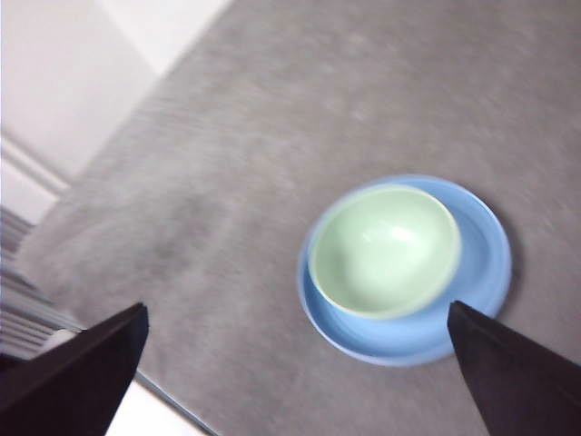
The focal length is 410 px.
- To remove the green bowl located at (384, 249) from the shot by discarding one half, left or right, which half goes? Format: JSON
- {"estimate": "right"}
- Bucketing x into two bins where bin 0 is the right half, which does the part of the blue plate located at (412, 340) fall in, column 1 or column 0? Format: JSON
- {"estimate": "column 0"}
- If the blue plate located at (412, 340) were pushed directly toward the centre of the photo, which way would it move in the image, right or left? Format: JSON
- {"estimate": "left"}
